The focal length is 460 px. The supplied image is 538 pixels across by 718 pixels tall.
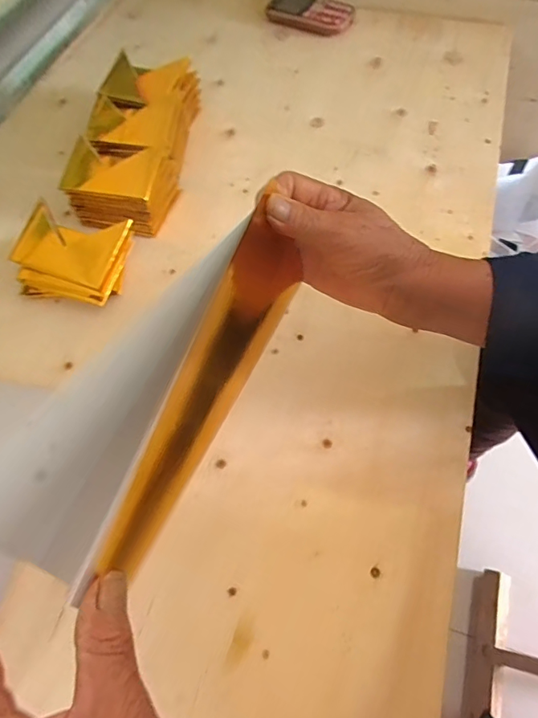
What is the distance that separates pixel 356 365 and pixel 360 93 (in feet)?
1.41

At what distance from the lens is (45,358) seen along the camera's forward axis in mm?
450

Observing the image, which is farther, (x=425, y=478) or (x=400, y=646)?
(x=425, y=478)

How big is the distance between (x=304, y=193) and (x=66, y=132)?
1.542 ft

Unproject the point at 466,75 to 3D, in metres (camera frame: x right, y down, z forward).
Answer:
(0.272, -0.392, 0.641)

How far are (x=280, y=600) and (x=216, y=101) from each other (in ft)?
1.96

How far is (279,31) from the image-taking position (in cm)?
71.9

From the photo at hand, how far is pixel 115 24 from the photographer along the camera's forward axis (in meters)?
0.75

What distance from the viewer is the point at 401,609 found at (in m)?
0.33

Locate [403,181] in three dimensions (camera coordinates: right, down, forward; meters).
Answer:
(0.156, -0.205, 0.539)

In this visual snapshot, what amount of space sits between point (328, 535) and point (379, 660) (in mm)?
87

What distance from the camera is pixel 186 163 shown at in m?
0.56

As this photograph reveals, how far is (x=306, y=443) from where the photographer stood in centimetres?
39.7

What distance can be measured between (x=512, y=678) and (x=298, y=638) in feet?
1.62

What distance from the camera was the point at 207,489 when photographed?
0.38m

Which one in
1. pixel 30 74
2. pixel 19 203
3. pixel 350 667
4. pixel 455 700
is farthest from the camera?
pixel 30 74

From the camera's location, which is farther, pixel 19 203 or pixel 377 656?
pixel 19 203

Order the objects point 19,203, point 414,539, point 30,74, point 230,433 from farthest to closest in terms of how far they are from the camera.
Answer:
1. point 30,74
2. point 19,203
3. point 230,433
4. point 414,539

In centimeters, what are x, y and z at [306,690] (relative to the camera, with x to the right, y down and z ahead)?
(2.5, 22.5, 31.5)

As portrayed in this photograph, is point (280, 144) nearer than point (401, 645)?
No

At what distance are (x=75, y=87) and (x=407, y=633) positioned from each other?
772 mm

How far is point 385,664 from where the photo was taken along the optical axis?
31.7 centimetres

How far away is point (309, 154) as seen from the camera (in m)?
0.57
